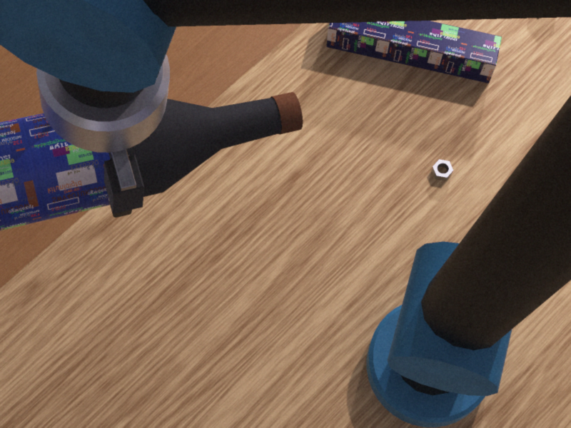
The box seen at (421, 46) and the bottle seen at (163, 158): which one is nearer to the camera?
bottle
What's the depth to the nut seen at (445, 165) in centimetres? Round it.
115
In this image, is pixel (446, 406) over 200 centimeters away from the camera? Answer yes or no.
no
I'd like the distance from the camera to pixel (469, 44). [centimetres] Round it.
116
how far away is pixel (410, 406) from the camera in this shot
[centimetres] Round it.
103
